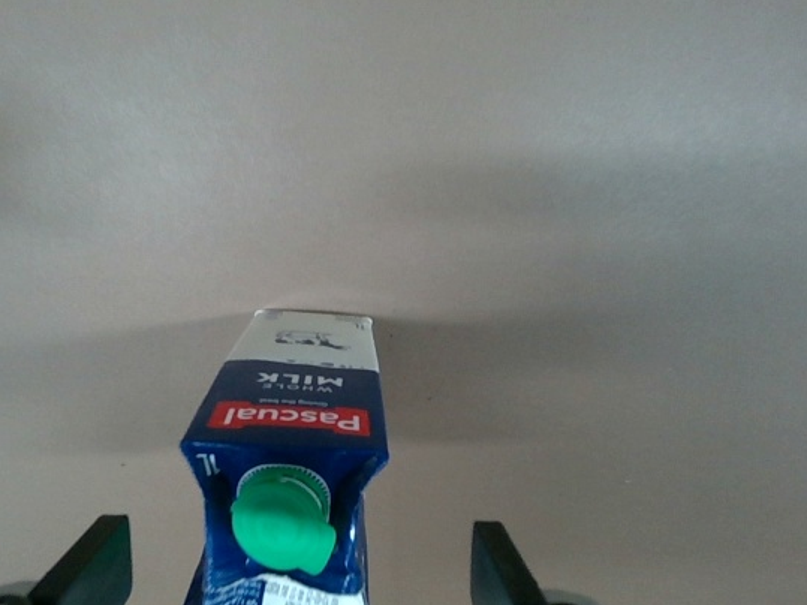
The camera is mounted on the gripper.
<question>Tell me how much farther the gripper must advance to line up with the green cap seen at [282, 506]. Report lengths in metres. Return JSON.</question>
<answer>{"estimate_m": 0.016}</answer>
